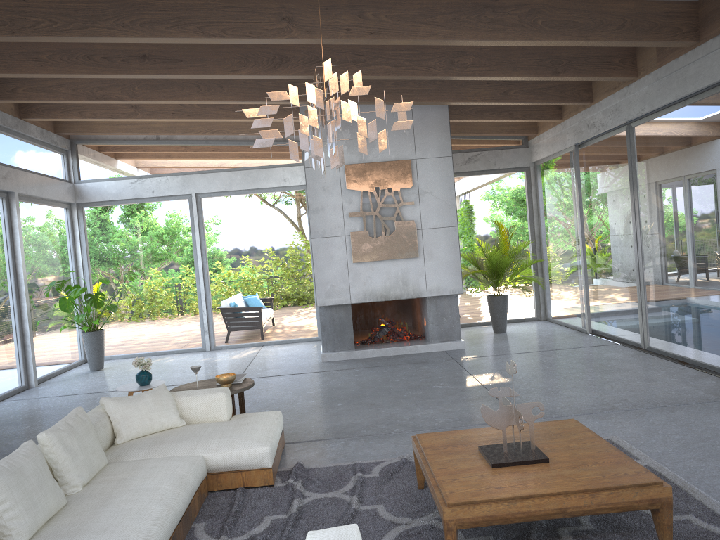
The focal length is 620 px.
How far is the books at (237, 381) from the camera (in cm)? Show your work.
Edge pixels: (217, 382), (245, 378)
True size ≈ 24.9 cm
Size in pixels = √((245 − 217)² + (382 − 378)²) = 28 px
Distance from the camera = focal length × true size / size in pixels = 620 × 24.9 / 28 = 551.4 cm
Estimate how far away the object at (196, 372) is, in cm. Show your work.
Edge pixels: (199, 365), (196, 389)
True size ≈ 20.3 cm
Size in pixels = √((199 − 196)² + (389 − 365)²) = 24 px
Distance from the camera = focal length × true size / size in pixels = 620 × 20.3 / 24 = 524.4 cm
